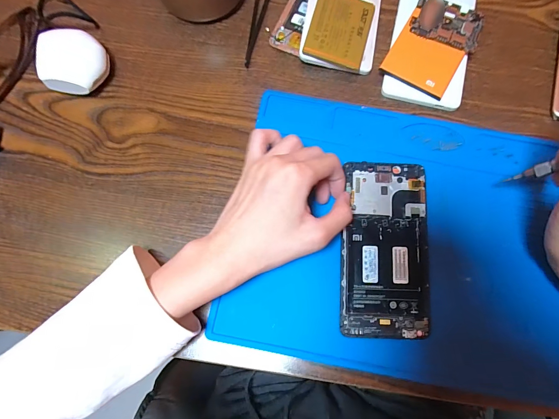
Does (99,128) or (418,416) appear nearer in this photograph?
(99,128)

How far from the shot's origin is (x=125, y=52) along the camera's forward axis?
0.335 m

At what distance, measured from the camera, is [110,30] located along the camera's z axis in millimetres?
344

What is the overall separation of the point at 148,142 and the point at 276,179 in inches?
5.93

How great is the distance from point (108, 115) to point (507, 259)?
1.253 feet

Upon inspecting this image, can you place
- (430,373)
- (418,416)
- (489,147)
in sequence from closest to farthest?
(430,373) < (489,147) < (418,416)

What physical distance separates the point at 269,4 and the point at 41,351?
0.364 metres

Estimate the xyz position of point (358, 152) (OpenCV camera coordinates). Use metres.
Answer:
(0.074, -0.051, 0.283)

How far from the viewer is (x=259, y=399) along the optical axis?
40.9 cm

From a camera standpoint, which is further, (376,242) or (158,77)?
(158,77)

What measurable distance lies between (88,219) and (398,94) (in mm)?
303

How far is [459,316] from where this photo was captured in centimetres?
23.8

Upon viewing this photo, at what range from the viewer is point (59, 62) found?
1.005ft

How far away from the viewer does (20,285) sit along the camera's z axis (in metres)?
0.282

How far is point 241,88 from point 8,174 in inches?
8.77

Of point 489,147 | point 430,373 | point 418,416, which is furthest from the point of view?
point 418,416

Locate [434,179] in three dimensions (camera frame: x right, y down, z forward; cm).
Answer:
(14.0, -2.7, 26.8)

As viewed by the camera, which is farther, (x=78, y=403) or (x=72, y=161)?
(x=72, y=161)

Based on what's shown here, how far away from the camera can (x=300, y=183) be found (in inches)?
8.61

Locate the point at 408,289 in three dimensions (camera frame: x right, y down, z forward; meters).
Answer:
(0.108, 0.066, 0.244)

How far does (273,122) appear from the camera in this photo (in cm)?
29.5

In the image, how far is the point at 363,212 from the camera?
0.867 feet

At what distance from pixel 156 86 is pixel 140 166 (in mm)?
81
